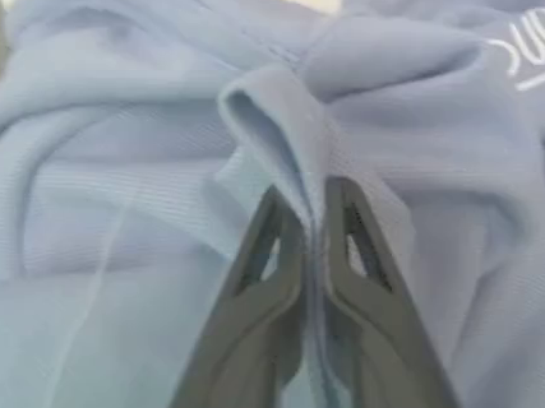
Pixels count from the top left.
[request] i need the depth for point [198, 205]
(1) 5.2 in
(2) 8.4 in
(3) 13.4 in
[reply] (1)
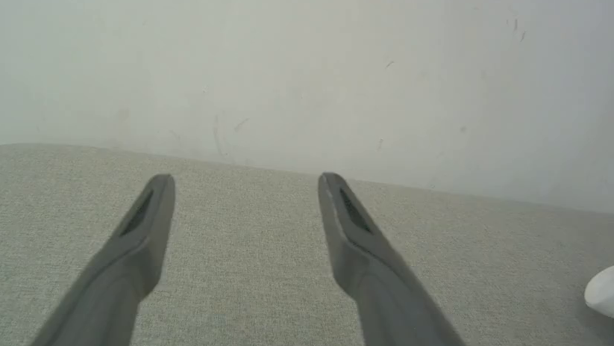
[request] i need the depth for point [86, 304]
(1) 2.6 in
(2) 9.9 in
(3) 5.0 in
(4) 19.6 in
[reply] (1)
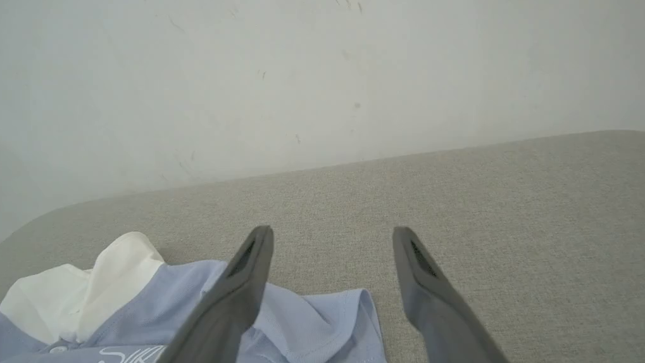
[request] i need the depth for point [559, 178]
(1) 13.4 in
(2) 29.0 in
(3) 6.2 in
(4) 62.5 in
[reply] (1)
